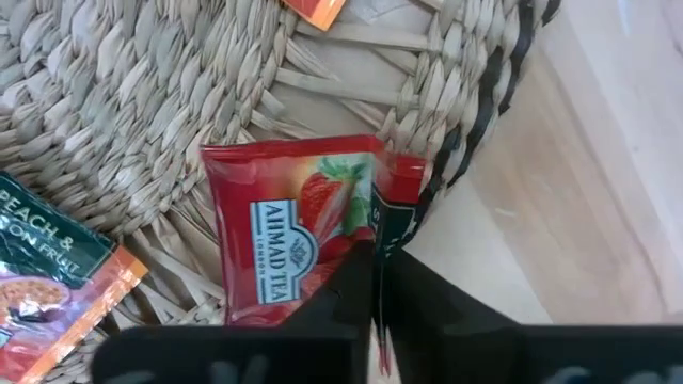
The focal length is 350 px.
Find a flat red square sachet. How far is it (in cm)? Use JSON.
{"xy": [304, 230], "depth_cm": 9.3}
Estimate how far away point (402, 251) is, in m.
0.10
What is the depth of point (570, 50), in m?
0.09
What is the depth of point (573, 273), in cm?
11.1
